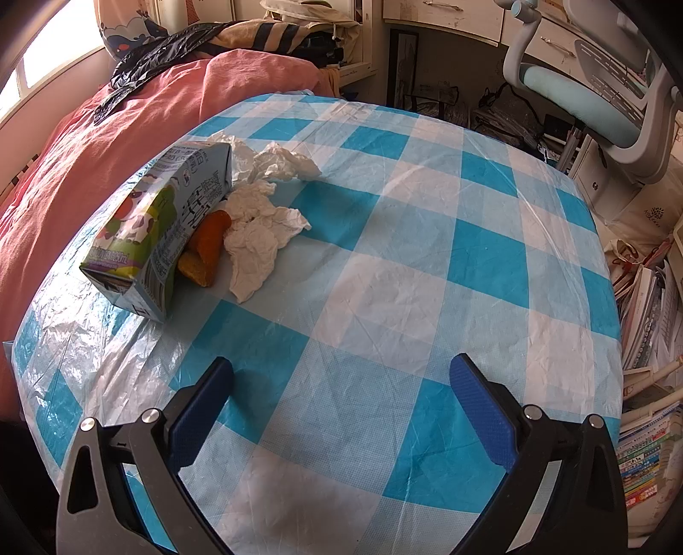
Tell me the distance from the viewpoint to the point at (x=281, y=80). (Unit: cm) 37.3
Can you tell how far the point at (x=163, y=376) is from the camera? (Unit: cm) 10.8
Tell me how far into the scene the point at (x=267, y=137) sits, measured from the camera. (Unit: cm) 23.8
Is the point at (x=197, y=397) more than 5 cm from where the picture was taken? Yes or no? Yes
